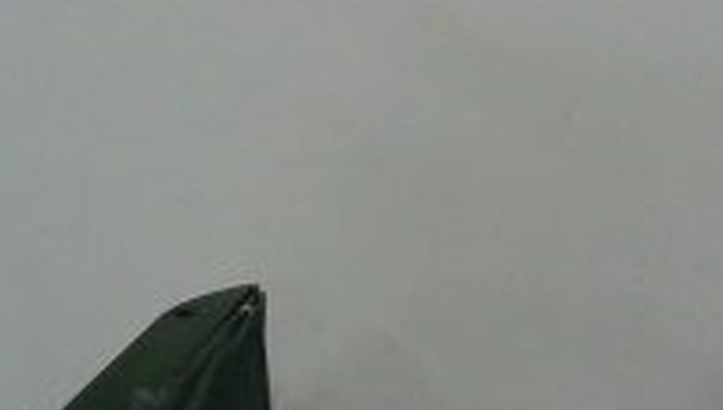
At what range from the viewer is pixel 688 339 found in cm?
10.6

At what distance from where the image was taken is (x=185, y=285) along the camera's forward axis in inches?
4.84

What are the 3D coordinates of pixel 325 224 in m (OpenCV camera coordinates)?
(-0.005, 0.003, 0.126)

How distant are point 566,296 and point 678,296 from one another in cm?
1.7

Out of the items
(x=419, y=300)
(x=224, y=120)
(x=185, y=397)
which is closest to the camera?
(x=185, y=397)

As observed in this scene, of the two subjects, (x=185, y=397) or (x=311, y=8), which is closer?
(x=185, y=397)

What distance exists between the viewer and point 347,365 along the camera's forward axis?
0.111 metres

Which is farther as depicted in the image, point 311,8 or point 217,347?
point 311,8

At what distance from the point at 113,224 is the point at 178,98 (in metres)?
0.027

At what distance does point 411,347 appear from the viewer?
112 mm

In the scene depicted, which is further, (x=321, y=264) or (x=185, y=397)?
(x=321, y=264)

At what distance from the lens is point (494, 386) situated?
10.6cm

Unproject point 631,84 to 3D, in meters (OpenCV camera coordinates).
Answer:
(0.048, -0.021, 0.135)

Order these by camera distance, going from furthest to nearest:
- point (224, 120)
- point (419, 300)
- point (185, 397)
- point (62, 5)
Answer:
1. point (62, 5)
2. point (224, 120)
3. point (419, 300)
4. point (185, 397)

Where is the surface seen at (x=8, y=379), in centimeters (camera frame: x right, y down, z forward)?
(-4.9, 2.5, 11.7)

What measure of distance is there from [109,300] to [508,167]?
0.213 feet

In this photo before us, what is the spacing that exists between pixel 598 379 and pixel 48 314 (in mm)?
81

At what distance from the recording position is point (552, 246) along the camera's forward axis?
0.118 metres

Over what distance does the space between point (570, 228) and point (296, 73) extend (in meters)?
0.057

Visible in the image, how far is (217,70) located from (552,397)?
8.4 centimetres

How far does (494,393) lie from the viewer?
106 millimetres

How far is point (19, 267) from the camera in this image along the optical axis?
0.128 metres

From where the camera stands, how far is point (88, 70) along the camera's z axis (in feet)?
0.497
